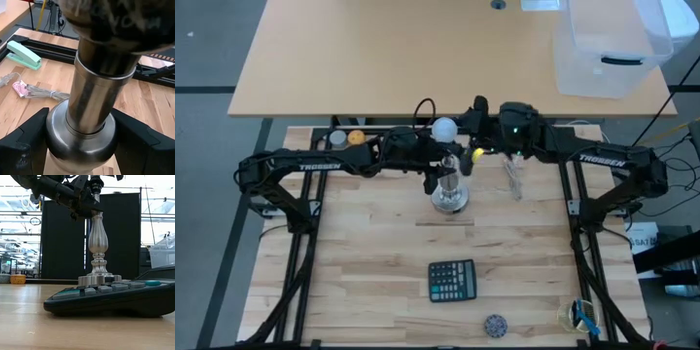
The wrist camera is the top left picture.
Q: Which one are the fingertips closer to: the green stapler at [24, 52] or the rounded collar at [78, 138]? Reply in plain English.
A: Of the two candidates, the green stapler at [24, 52] and the rounded collar at [78, 138], the one nearest the TCP is the rounded collar.
